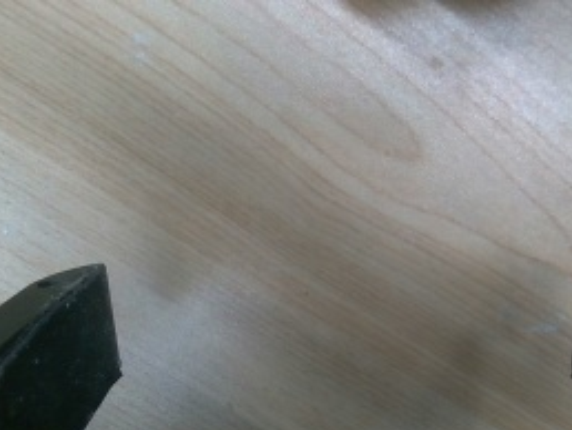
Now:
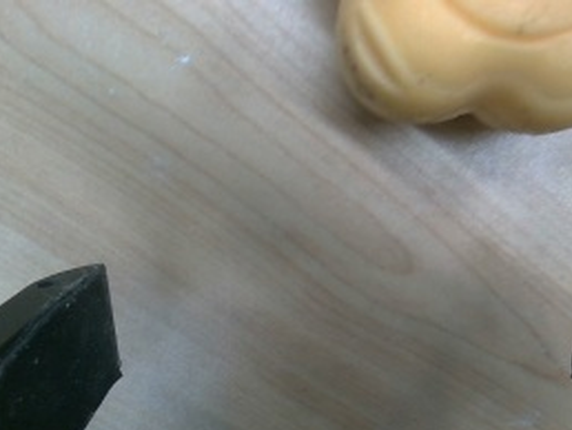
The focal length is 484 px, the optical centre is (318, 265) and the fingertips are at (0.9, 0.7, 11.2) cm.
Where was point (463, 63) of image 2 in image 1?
out of view
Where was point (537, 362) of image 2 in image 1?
[562, 258]
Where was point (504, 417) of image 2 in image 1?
[525, 321]
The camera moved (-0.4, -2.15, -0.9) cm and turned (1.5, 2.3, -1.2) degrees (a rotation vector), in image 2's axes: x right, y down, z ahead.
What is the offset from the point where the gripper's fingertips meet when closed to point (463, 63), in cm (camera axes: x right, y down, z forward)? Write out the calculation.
In image 1: out of view, so can't triangulate
Estimated depth ≈ 7.2 cm
Right of the camera = (x − centre x) × depth ÷ focal length = (463 − 318) × 7.2 ÷ 484 = 2.2 cm
Down from the camera = (y − centre y) × depth ÷ focal length = (63 − 265) × 7.2 ÷ 484 = -3.0 cm
Offset = (right, down, depth) − fingertips = (2.2, -3.0, 7.2) − (0.9, 0.7, 11.2) = (1.3, -3.7, -4.0) cm
Is that point where the fingertips would close? no
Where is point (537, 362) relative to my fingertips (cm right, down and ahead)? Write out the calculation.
In image 1: (562, 258)
Lens distortion: small
With the camera's turn undone = (562, 258) rotated by (-1.5, -2.3, 1.2) degrees = (538, 275)
Disparity in y = 275 − 362 = -87 px
Pixels from centre = 275 − 265 = 10 px
Depth = (focal length × move down − pixels from centre × move ahead) ÷ disparity = (484 × (-2.15) − 10 × (-0.9)) ÷ (-87) = (-1040.6 − (-9)) ÷ (-87) = -1031.6 ÷ (-87) = 11.9 cm
Right of the camera = (x − centre x) × depth ÷ focal length = (537 − 318) × 11.9 ÷ 484 = 5.4 cm
Down from the camera = (y − centre y) × depth ÷ focal length = (362 − 265) × 11.9 ÷ 484 = 2.4 cm
Offset = (right, down, depth) − fingertips = (5.4, 2.4, 11.9) − (0.9, 0.7, 11.2) = (4.5, 1.7, 0.7) cm
Is that point where the fingertips would close? maybe
